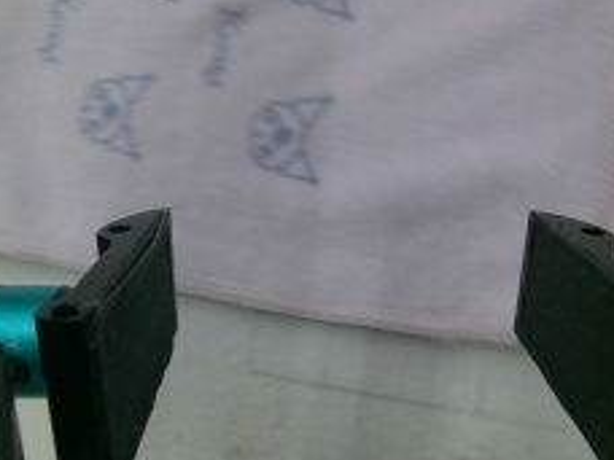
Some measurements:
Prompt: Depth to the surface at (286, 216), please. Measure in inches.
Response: 7.4 in

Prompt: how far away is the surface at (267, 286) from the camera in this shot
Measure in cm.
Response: 18.7 cm

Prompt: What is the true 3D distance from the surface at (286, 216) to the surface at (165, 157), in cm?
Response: 4.6 cm

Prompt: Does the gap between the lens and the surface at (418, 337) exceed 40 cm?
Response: no

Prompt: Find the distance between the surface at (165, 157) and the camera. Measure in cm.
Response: 19.3 cm

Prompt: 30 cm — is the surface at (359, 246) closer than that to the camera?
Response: yes

